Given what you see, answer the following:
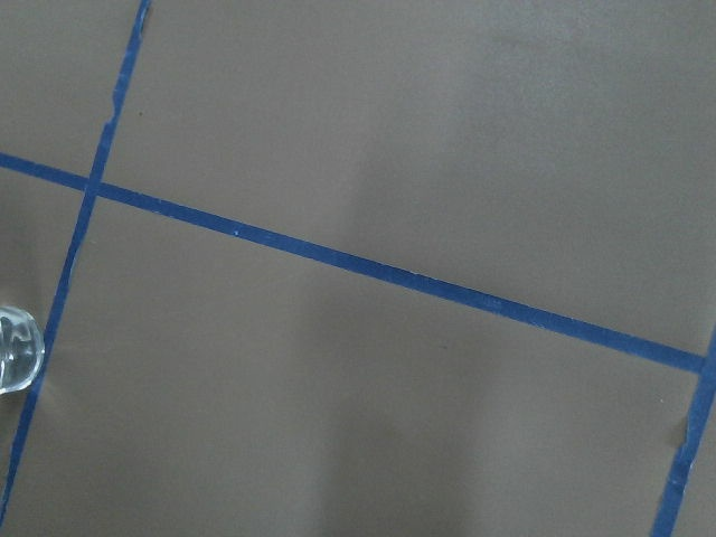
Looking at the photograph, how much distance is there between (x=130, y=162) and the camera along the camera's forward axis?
355 millimetres

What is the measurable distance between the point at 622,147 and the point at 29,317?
0.400 metres

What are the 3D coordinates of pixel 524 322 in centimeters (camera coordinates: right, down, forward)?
(9.5, 3.2, 30.0)

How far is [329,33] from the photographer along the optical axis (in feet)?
1.083

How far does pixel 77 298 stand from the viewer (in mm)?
358

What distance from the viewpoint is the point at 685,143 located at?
0.942ft

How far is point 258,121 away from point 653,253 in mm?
250

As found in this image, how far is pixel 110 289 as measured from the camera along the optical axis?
1.160 feet

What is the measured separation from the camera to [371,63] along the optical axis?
0.324 m

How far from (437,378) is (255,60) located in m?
0.234

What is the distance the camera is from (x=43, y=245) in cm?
36.6

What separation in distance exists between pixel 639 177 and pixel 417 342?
0.515ft

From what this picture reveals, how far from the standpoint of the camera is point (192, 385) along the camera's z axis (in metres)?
0.339

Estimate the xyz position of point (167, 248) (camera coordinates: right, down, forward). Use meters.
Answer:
(-0.129, -0.012, 0.347)

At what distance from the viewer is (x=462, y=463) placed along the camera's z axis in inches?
11.95

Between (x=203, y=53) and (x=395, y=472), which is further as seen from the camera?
(x=203, y=53)

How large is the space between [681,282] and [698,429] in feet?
0.263

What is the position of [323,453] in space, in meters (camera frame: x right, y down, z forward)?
(-0.022, 0.116, 0.320)

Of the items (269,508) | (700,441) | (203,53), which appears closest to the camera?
(700,441)

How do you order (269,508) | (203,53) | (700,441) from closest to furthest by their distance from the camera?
(700,441), (269,508), (203,53)

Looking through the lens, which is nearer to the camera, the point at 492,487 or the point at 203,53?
the point at 492,487

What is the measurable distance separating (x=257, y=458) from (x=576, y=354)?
20.4 centimetres
